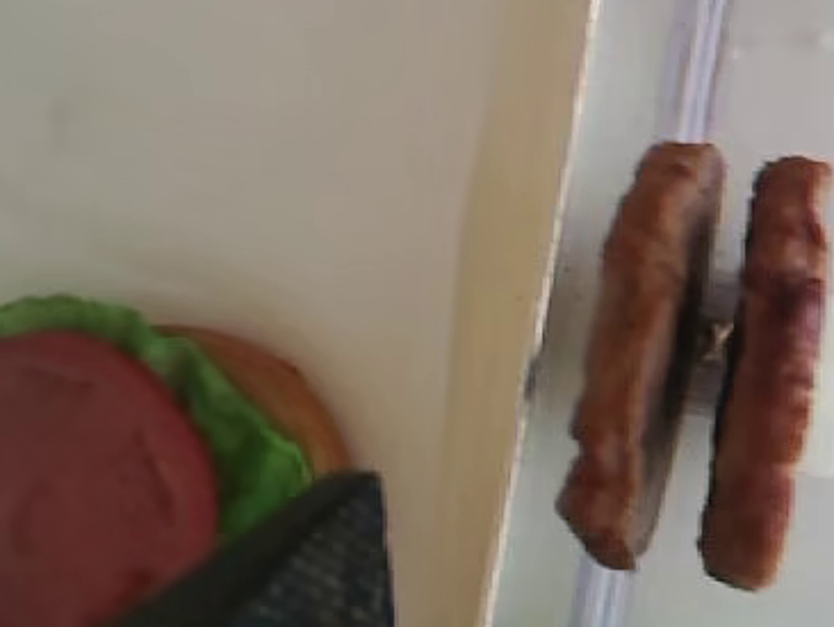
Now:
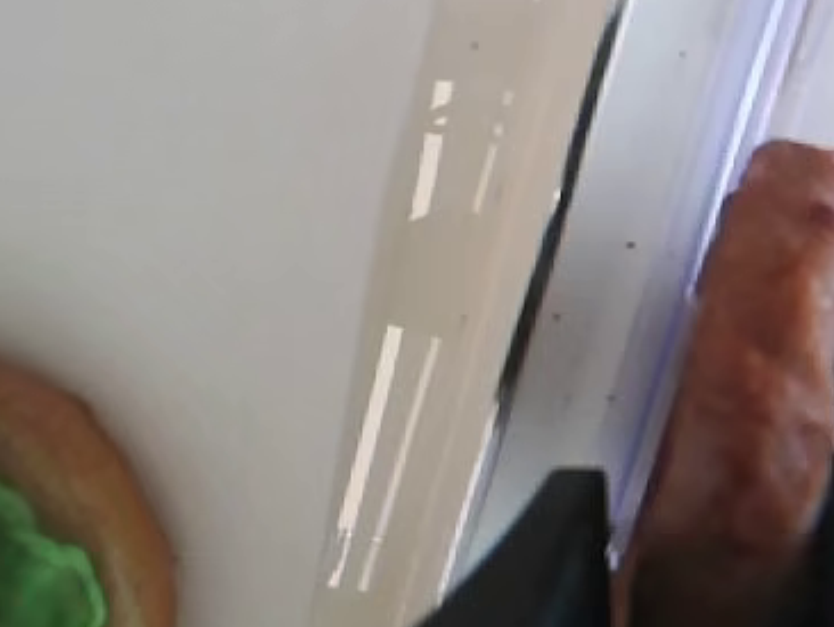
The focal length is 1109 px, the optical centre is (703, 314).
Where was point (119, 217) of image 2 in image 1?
[312, 251]
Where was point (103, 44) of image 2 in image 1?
[301, 150]
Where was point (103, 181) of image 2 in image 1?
[303, 230]
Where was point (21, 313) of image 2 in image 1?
[258, 315]
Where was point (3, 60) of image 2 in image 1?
[246, 165]
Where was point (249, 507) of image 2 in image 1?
[394, 430]
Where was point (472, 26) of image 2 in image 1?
[509, 116]
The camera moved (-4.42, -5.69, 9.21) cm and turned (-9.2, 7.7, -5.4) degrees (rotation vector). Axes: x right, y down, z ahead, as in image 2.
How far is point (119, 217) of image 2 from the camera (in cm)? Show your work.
Match in image 1: (312, 251)
Lens distortion: small
Without the rotation = (312, 251) rotated by (9.2, -7.7, 5.4) degrees = (139, 12)
Disparity in y = 12 - 217 = -205 px
Pixels from centre = 12 - 314 = -302 px
Depth = (focal length · move down - pixels from centre · move ahead) / disparity = (1109 · (-5.69) - (-302) · 9.21) / (-205) = (-6310.21 - (-2781.42)) / (-205) = -3528.79 / (-205) = 17.2 cm
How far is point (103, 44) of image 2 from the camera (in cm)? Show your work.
Match in image 1: (301, 150)
Lens distortion: small
Without the rotation = (301, 150) rotated by (9.2, -7.7, 5.4) degrees = (129, -104)
Disparity in y = -104 - 44 = -148 px
Pixels from centre = -104 - 314 = -418 px
Depth = (focal length · move down - pixels from centre · move ahead) / disparity = (1109 · (-5.69) - (-418) · 9.21) / (-148) = (-6310.21 - (-3849.78)) / (-148) = -2460.43 / (-148) = 16.6 cm
